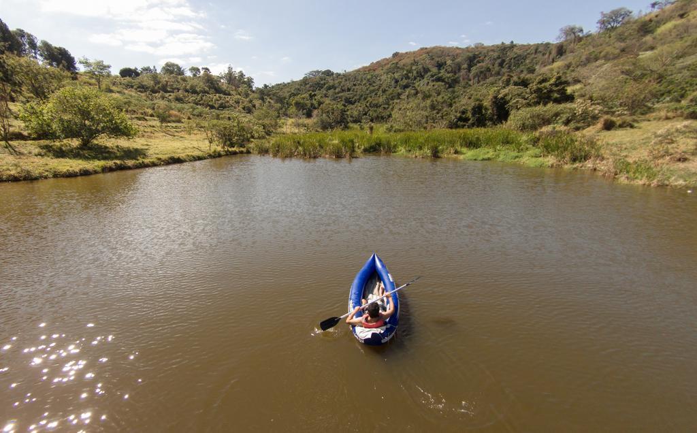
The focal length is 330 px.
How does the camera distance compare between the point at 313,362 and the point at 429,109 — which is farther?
the point at 429,109

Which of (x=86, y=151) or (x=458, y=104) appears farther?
(x=458, y=104)

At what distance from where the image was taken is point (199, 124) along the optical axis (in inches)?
1560

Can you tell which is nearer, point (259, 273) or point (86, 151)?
point (259, 273)

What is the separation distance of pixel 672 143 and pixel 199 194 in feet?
85.0

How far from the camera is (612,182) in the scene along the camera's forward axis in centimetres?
1753

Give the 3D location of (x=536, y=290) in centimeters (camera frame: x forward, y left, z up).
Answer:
(755, -426, -168)

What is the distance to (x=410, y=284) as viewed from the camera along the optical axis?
7.89 metres

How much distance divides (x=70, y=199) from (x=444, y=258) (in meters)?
16.9

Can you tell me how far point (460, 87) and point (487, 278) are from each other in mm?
71453

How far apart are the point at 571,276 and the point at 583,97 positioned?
1286 inches

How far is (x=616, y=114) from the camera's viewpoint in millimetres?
26406

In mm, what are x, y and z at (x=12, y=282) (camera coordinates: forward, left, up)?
(7934, 8023, -1585)

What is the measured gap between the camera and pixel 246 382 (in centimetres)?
512

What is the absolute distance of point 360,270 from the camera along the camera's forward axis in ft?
25.8

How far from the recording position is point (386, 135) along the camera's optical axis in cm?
3544

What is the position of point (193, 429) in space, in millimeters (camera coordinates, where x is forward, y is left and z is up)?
(4434, 2067, -2839)

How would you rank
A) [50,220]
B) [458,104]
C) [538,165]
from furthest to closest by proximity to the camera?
[458,104]
[538,165]
[50,220]

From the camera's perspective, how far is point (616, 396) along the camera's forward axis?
190 inches

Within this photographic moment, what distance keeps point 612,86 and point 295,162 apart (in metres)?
29.7

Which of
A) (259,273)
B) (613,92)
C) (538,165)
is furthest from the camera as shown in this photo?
(613,92)

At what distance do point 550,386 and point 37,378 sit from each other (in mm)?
7887

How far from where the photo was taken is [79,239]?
1061 cm
